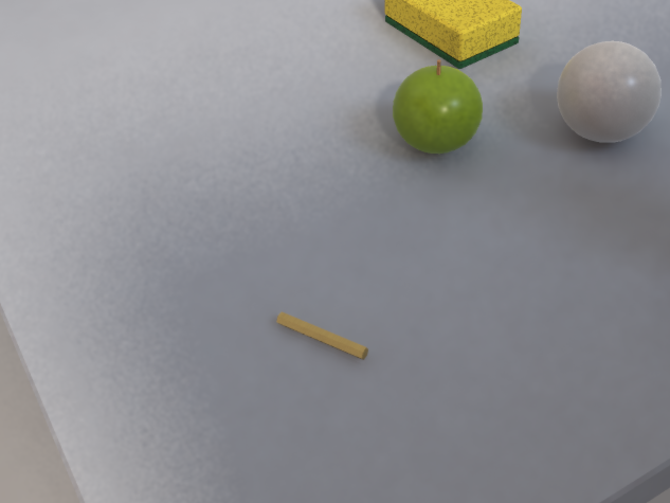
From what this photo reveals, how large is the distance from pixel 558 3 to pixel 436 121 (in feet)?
0.819

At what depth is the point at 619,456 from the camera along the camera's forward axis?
430 millimetres

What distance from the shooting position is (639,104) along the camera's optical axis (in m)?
0.563

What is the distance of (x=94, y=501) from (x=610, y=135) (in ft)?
1.254

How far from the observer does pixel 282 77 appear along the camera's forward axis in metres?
0.685

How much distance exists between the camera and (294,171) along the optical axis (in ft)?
1.973

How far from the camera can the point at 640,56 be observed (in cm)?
56.7

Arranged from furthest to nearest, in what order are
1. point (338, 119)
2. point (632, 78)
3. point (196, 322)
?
point (338, 119), point (632, 78), point (196, 322)

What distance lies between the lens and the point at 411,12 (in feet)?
2.298

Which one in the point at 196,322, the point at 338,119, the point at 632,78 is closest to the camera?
the point at 196,322

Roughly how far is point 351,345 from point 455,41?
29.3 centimetres

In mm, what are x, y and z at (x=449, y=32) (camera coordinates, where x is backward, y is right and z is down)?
(-670, 86, -165)

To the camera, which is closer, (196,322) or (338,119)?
(196,322)

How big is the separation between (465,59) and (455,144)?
0.124 meters

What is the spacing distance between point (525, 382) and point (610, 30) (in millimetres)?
370

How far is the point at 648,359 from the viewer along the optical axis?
1.547ft

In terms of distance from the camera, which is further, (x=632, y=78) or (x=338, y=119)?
(x=338, y=119)

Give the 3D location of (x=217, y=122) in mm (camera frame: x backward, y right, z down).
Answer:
(-647, -85, -94)

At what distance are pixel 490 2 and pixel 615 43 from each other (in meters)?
0.142

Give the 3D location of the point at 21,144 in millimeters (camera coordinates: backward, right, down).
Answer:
(-639, -225, -77)

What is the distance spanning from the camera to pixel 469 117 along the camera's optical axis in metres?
0.575

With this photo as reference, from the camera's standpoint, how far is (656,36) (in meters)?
0.702
